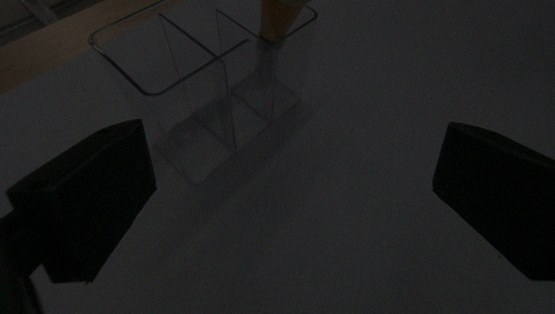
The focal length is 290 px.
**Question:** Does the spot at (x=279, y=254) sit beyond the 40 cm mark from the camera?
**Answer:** No

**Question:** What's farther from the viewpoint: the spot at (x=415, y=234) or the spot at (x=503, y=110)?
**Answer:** spot at (x=503, y=110)

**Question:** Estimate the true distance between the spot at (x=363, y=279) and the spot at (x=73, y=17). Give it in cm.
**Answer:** 42.4

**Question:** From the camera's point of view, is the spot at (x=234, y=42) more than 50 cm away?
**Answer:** No

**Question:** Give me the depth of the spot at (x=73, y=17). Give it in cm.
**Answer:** 34.2

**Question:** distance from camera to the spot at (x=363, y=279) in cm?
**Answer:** 18.9

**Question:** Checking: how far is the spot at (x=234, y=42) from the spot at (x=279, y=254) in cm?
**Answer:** 15.4

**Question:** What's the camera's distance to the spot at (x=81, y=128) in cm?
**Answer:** 23.9

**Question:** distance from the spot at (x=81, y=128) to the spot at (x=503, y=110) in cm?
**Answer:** 38.6

